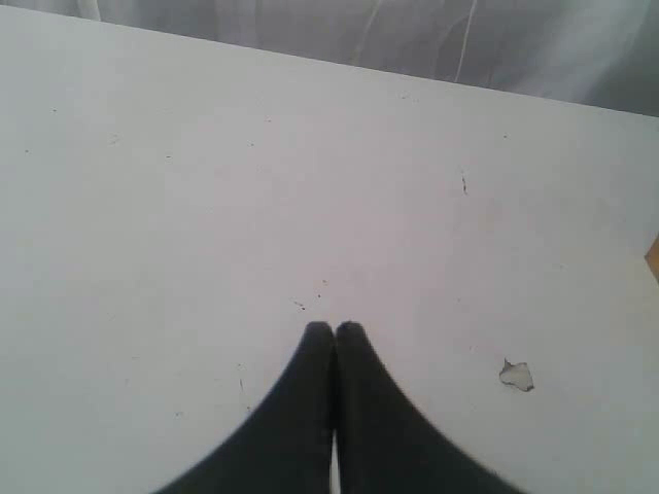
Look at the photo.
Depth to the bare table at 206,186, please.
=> Roughly 420mm
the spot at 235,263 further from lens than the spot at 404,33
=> Nope
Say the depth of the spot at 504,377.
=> Roughly 303mm
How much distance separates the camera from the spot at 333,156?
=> Roughly 487mm
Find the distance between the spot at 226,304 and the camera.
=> Roughly 319mm
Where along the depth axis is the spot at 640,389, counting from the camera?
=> Roughly 310mm
